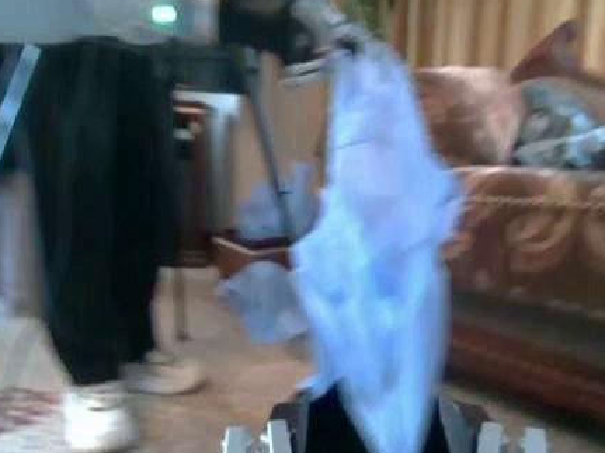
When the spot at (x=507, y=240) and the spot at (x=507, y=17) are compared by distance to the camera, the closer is the spot at (x=507, y=240).
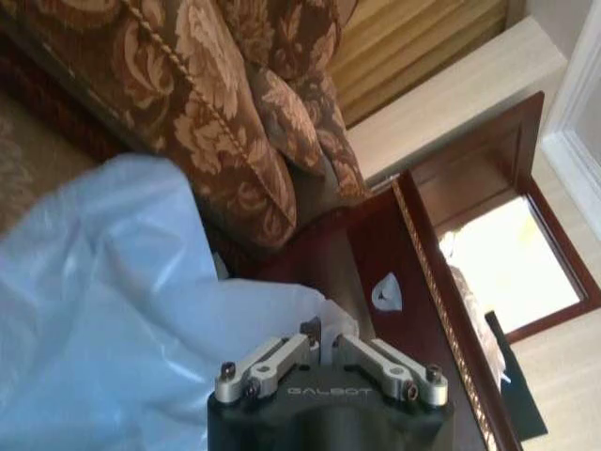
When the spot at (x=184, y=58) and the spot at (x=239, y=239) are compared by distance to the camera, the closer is the spot at (x=184, y=58).
